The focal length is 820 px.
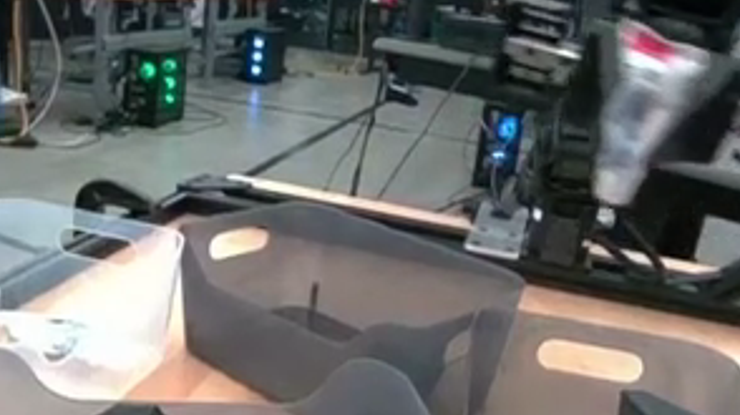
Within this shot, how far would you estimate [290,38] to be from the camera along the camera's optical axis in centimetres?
506.5

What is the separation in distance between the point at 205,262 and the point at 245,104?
477.9cm

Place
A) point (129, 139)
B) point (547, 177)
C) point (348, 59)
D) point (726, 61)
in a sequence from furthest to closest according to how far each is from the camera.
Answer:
point (348, 59)
point (129, 139)
point (547, 177)
point (726, 61)

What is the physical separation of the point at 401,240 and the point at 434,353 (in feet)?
0.475

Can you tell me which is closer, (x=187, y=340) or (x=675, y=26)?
(x=675, y=26)

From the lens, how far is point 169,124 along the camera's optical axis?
4.556m

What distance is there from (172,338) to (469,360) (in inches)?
8.57

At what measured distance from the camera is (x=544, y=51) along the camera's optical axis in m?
0.479

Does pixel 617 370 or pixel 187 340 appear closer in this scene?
pixel 617 370

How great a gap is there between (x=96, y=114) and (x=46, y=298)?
13.406ft

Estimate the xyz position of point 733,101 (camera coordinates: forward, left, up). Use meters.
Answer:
(0.433, -0.184, 0.053)

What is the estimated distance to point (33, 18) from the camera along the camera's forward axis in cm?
430.6

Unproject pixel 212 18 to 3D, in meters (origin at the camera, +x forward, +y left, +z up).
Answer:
(4.931, 0.950, 1.123)

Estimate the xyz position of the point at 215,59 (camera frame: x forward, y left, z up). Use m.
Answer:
(5.055, 0.961, 0.907)

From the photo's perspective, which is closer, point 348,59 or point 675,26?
point 675,26

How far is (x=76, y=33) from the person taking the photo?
4.373 meters

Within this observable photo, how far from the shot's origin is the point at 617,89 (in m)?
0.420

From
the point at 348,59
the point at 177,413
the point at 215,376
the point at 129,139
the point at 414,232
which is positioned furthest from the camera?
the point at 348,59

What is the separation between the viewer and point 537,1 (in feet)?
1.568

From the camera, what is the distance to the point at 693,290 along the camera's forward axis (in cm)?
74.9

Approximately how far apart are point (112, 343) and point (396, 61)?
0.990m

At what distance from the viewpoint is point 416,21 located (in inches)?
53.31

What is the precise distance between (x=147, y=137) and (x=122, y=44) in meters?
0.510
